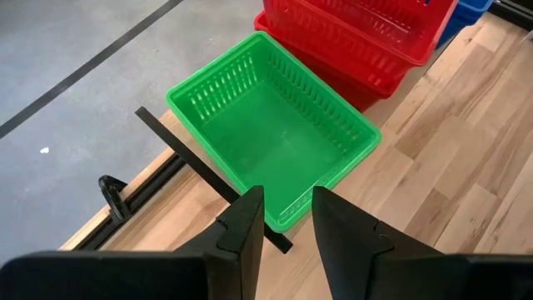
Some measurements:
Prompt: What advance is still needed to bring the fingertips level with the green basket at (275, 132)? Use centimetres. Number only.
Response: 18.1

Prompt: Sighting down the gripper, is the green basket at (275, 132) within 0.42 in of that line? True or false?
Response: False.

